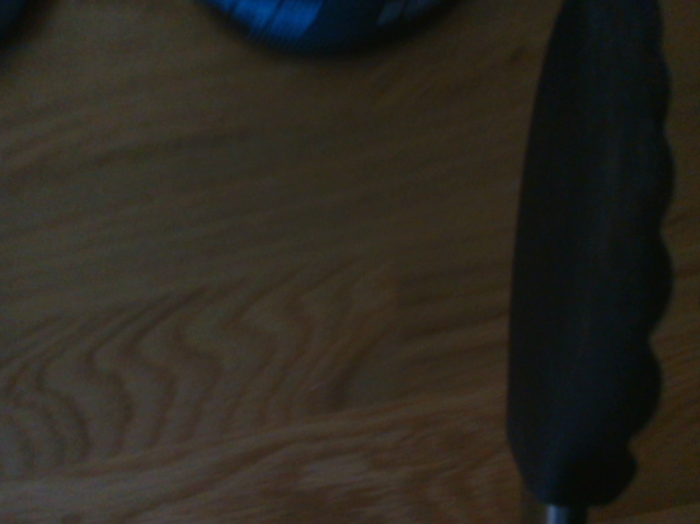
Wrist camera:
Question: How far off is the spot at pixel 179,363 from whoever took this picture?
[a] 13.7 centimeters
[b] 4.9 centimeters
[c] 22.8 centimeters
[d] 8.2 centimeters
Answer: [c]

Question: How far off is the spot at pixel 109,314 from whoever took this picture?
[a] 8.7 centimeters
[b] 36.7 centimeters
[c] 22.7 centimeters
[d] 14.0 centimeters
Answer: [c]

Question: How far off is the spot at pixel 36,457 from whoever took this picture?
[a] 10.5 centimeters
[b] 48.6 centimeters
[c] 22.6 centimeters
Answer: [c]

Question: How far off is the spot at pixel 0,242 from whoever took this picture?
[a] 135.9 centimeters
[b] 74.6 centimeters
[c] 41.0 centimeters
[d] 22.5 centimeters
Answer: [d]

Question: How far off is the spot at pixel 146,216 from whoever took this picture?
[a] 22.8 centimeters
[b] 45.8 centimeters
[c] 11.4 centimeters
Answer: [a]

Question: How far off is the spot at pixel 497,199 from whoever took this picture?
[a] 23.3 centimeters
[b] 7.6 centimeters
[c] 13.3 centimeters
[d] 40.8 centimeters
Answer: [a]

